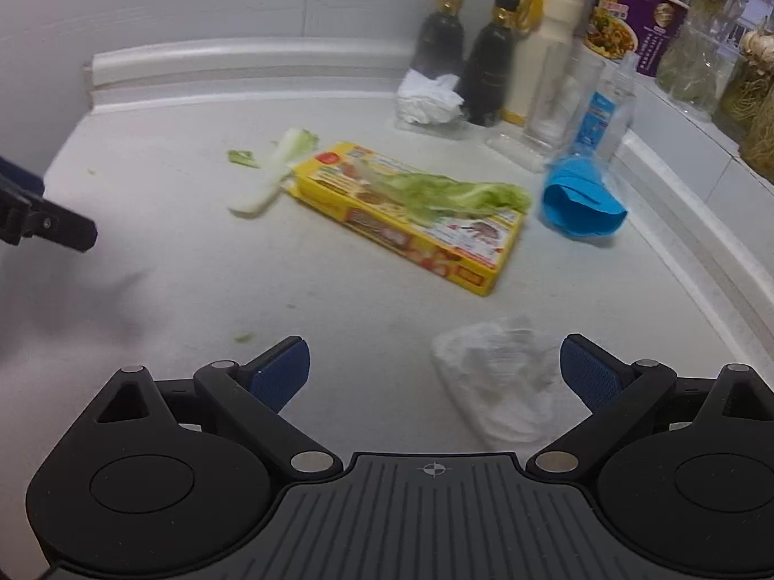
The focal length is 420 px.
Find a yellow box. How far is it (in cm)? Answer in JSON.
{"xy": [463, 250], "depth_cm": 25.5}
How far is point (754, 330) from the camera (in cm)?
26.2
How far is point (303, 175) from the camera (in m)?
0.270
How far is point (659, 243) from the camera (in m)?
0.355
